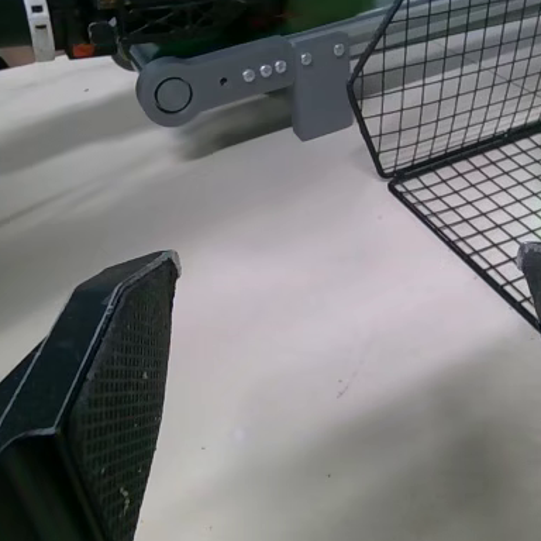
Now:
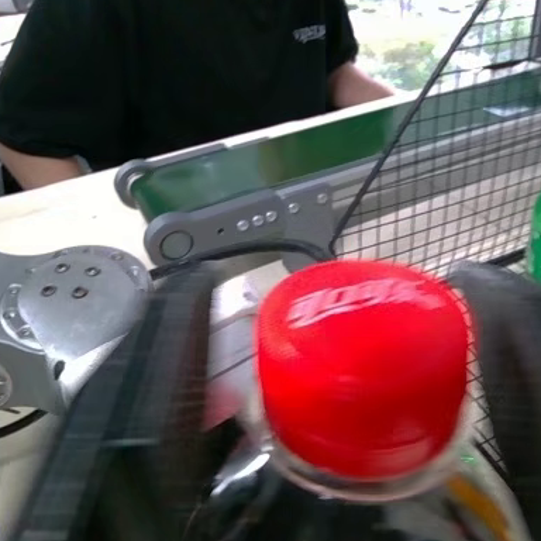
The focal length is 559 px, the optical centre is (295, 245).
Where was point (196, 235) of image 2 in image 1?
[195, 85]
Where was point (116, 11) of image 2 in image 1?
out of view
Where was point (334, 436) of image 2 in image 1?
moved
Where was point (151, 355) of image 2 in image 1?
on the gripper
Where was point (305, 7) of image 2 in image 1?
out of view
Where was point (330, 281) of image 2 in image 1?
moved
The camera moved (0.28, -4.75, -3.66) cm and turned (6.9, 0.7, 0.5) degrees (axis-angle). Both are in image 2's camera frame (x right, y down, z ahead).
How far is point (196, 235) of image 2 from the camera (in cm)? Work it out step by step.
In image 1: (195, 85)
Lens distortion: small
With the camera's turn undone = (195, 85) rotated by (-6.9, -0.7, -0.5) degrees = (190, 156)
Shift in y = 156 - 235 = -79 px
Pixels from centre = 156 - 245 = -89 px
Depth = (focal length * move down - pixels from centre * move ahead) / shift = (559 * (-4.75) - (-89) * (-3.66)) / (-79) = (-2655.25 - 325.74) / (-79) = -2980.99 / (-79) = 37.7 cm
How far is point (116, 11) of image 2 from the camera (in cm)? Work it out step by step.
In image 1: out of view, so can't triangulate
Estimated depth ~ 66.9 cm
